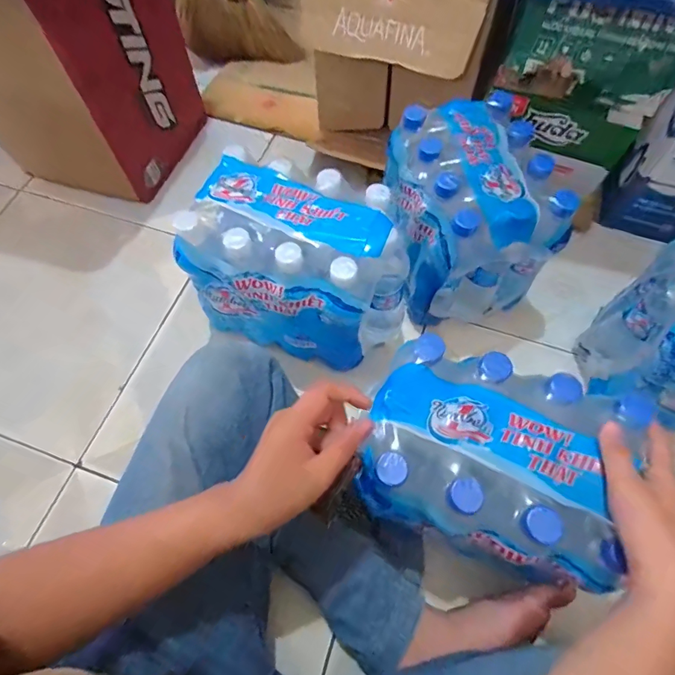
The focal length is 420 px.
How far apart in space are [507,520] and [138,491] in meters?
0.361

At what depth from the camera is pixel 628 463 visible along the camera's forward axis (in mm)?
352

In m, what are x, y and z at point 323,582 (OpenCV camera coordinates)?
(-0.015, 0.266, 0.452)

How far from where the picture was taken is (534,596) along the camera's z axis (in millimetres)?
451

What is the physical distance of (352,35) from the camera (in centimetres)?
62.1

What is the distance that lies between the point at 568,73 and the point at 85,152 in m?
0.915

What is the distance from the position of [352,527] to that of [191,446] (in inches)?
7.85

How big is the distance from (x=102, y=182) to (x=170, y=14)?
0.423 m

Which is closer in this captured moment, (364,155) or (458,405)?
(458,405)

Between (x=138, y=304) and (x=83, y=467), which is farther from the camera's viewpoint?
(x=138, y=304)

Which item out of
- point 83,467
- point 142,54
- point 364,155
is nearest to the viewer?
point 83,467

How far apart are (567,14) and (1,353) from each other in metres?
0.985

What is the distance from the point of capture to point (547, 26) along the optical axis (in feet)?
1.914

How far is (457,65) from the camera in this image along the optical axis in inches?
23.75

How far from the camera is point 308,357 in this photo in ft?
2.176

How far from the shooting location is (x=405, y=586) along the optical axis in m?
0.462

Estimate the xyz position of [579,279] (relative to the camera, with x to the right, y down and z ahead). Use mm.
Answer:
(494, -119, 849)

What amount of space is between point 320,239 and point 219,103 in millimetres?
578

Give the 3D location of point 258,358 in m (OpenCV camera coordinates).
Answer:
(-0.095, 0.026, 0.501)

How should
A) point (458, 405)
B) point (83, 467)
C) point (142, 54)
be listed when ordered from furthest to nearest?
point (142, 54) > point (83, 467) > point (458, 405)

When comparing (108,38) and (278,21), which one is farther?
(278,21)

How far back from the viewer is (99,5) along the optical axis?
22.37 inches

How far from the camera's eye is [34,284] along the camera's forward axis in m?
0.709
